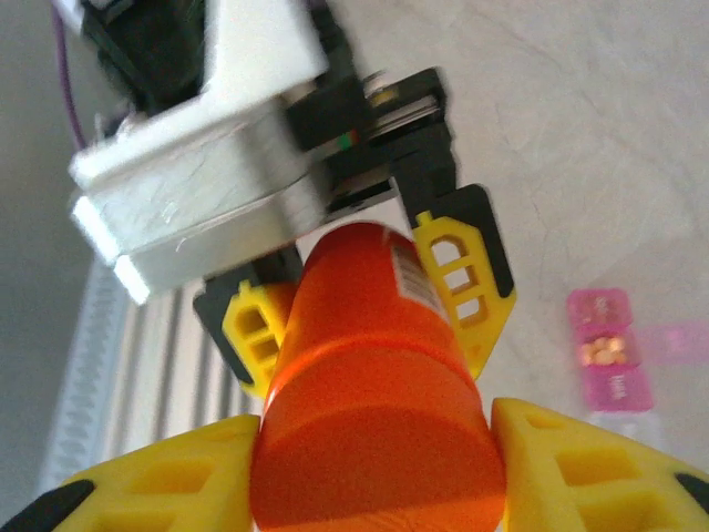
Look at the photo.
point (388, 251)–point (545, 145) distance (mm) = 321
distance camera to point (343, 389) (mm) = 72
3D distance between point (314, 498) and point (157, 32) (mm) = 343
